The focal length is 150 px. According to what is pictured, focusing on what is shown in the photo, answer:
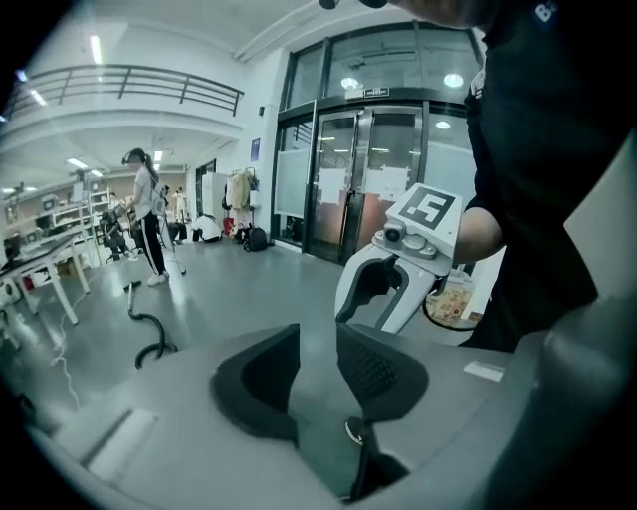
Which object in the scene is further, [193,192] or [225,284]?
[193,192]

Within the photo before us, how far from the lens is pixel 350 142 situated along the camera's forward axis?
170.8cm

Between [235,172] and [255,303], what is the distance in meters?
2.470

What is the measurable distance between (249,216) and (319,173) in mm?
1580

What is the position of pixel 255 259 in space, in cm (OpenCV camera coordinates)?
(-95.4, 10.0, 213.9)

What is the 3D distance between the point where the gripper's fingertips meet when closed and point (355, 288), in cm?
5.9

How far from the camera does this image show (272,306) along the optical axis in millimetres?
1299

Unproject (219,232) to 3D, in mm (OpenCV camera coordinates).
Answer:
(-2011, -409, 2691)

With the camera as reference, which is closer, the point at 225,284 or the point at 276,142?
the point at 225,284

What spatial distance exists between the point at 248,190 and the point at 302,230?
44.23 inches

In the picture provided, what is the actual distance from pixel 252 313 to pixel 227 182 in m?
2.529

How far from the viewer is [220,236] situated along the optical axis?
271.8cm

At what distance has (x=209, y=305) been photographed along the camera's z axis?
3.710 feet

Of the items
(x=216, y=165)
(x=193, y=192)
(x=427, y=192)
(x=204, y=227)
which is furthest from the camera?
(x=193, y=192)

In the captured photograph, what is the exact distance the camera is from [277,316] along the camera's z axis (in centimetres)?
119.8

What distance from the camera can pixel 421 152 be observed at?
1.291m

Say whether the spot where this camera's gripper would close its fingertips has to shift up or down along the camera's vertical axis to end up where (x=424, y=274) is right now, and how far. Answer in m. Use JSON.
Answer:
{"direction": "up", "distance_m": 0.032}

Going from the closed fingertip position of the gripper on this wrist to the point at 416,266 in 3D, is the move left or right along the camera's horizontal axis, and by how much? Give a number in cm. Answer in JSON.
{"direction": "right", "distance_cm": 9.2}

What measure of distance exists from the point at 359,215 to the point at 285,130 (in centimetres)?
214.0

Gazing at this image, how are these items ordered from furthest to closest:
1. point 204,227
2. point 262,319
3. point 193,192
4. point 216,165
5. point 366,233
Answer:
point 193,192, point 216,165, point 204,227, point 366,233, point 262,319

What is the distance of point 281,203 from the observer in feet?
8.789

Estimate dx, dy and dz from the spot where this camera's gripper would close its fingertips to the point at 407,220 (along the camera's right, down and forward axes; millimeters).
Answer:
(87, -88, 35)

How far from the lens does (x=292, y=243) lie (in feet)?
8.895

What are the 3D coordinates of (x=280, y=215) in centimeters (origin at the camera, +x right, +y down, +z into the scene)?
(-76.6, -73.3, 285.5)

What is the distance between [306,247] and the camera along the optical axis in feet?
8.316

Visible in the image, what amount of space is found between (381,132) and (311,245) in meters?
1.934

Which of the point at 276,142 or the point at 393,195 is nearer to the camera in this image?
the point at 393,195
